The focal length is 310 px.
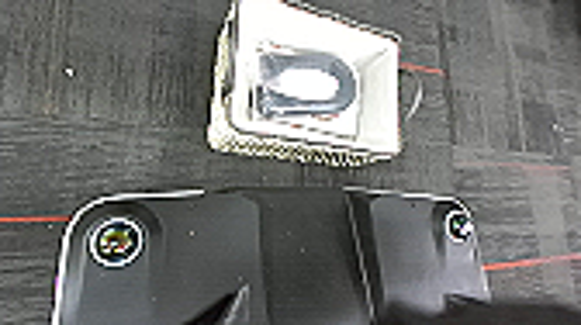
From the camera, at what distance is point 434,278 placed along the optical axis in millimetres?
546

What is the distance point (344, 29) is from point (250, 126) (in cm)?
32.2

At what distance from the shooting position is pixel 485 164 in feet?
3.429

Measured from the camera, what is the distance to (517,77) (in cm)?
118.8

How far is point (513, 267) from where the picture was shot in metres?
1.020

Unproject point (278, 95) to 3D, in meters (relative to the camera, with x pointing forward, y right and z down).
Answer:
(0.686, -0.018, -0.168)

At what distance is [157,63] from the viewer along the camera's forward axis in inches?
26.73

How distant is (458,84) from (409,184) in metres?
0.428

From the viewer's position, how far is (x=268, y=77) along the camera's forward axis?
0.693 meters

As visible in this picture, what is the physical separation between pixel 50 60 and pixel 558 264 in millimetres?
1633

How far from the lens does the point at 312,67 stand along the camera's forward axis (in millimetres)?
743

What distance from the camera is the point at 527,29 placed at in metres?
1.266

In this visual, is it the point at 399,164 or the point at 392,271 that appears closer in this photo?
the point at 392,271

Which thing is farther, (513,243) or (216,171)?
(513,243)

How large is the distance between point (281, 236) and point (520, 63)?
1286 mm

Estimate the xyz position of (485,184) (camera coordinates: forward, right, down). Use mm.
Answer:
(1030, 666, 47)

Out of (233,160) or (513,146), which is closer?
(233,160)

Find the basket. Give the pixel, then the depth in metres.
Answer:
(378, 88), 0.746 metres
